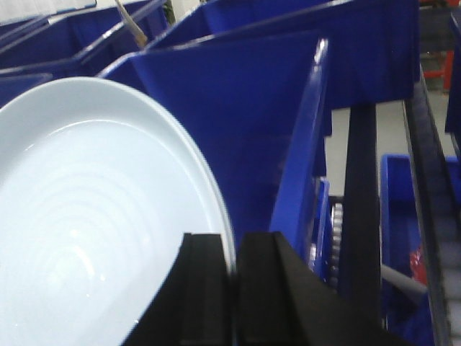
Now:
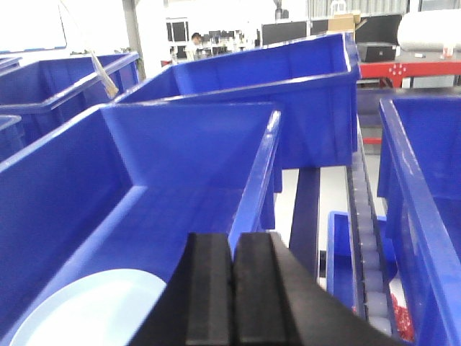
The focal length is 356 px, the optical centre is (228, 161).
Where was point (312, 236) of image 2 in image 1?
[370, 182]
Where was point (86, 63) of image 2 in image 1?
[113, 14]
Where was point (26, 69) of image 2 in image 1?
[55, 26]
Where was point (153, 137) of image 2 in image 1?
[187, 84]
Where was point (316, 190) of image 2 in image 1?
[371, 130]
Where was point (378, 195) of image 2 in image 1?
[446, 130]
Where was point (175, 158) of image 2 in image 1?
[212, 105]
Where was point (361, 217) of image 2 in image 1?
[426, 157]
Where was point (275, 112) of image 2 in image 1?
[322, 40]
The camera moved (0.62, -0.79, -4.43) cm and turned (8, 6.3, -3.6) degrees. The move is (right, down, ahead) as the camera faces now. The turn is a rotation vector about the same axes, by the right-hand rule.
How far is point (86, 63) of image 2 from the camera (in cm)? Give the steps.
Match in image 1: (113, 14)
Lens distortion: small
Without the rotation = (113, 14) rotated by (-8, -6.3, 3.6) degrees = (83, 57)
Shift in y = 57 - 63 = -6 px, too small to triangulate
Depth by eye ≈ 112.5 cm
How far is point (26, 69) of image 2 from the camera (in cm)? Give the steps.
Match in image 1: (55, 26)
Lens distortion: small
Without the rotation = (55, 26) rotated by (-8, -6.3, 3.6) degrees = (21, 62)
Shift in y = 62 - 69 = -7 px, too small to triangulate
Depth by eye ≈ 109.8 cm
